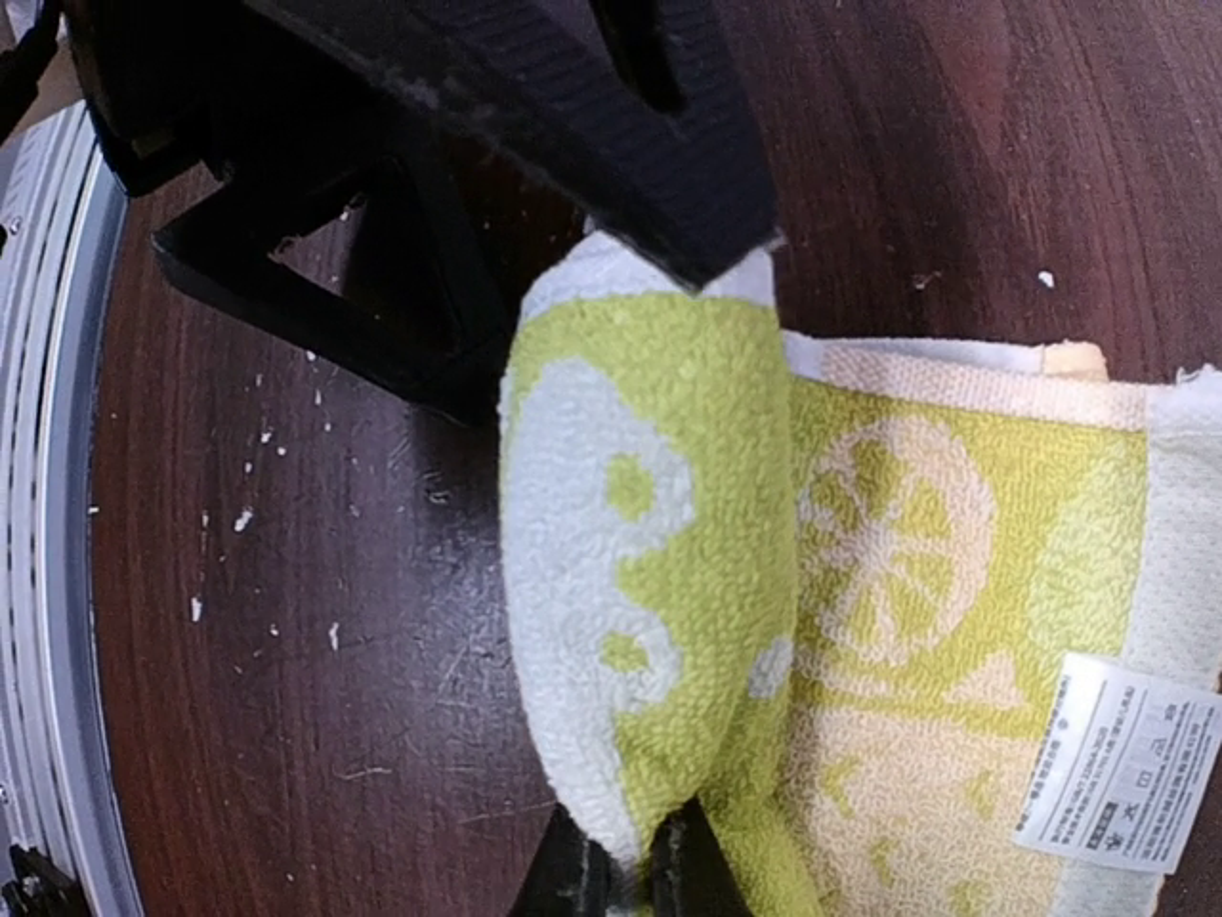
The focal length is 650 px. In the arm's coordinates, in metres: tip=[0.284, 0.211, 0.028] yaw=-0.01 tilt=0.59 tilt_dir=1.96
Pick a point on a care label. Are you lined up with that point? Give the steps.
Care label: pixel (1131, 740)
Where the gripper would land: (630, 801)
Offset right in the picture ≈ 0.083 m
Offset up in the picture ≈ 0.005 m
Picture right, in the arm's axes = (cos(yaw), sin(yaw)) = (cos(-0.01), sin(-0.01)) = (1.000, -0.010)
Picture up, in the arm's axes = (-sin(yaw), cos(yaw)) = (0.010, 1.000)
Move = offset right * picture right + offset up * picture up = 0.083 * (1.000, -0.010) + 0.005 * (0.010, 1.000) = (0.083, 0.004) m
Target = tip + move = (0.284, 0.211) + (0.083, 0.004) = (0.367, 0.215) m
Distance to move = sqrt(0.083^2 + 0.004^2) = 0.083 m
Lined up (within 0.02 m)? 0.083 >= 0.02, so no
